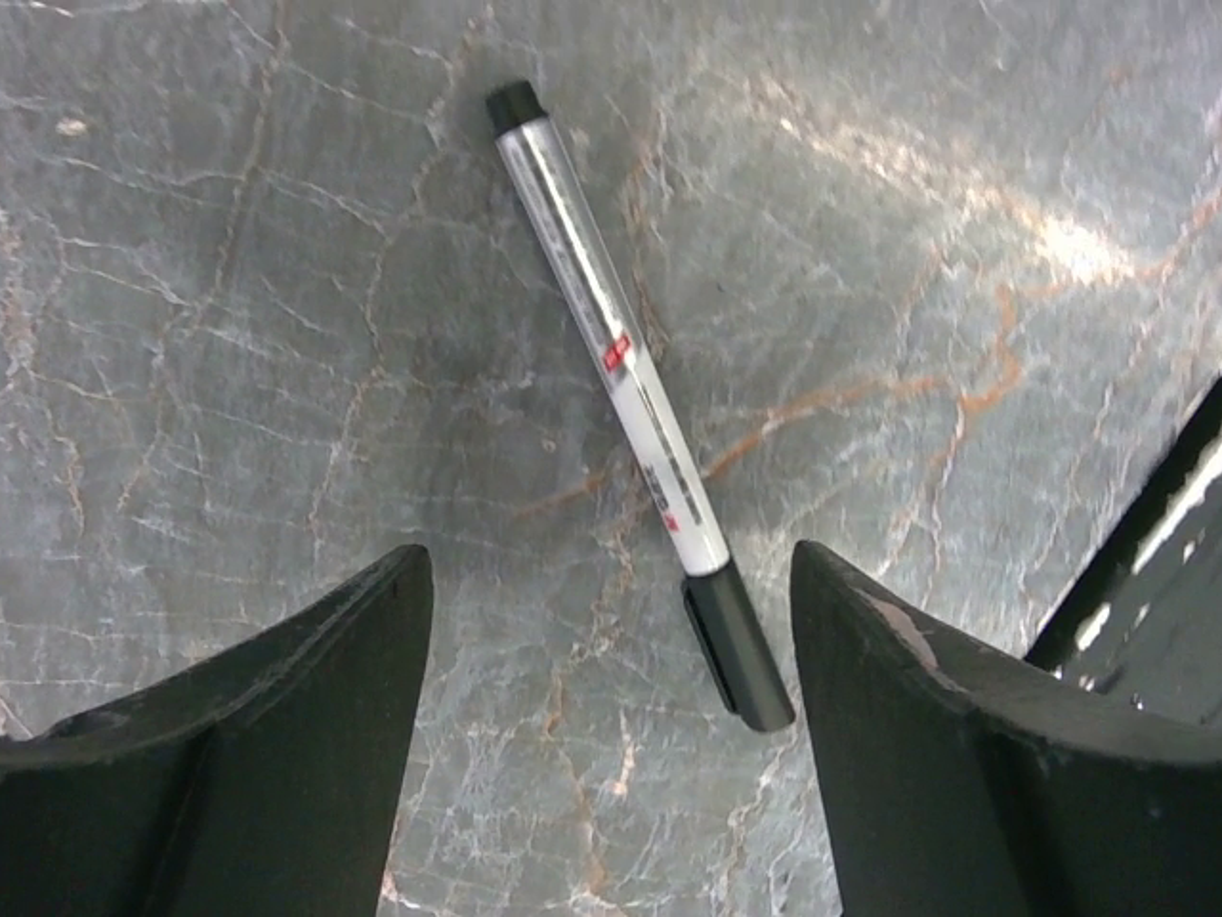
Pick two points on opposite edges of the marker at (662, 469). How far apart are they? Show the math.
Actual size ≈ 14.3 cm
Opposite edges: (507, 87), (769, 731)
Size in the image = √((769 - 507)² + (731 - 87)²) = 695 px
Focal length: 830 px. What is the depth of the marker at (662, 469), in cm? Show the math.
Distance = focal length · actual size / size in the image = 830 · 14.3 / 695 = 17.1 cm
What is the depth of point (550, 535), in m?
0.18
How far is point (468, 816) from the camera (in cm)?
20.3
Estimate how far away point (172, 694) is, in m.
0.08
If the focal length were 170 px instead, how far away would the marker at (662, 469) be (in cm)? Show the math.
Distance = focal length · actual size / size in the image = 170 · 14.3 / 695 = 3.5 cm
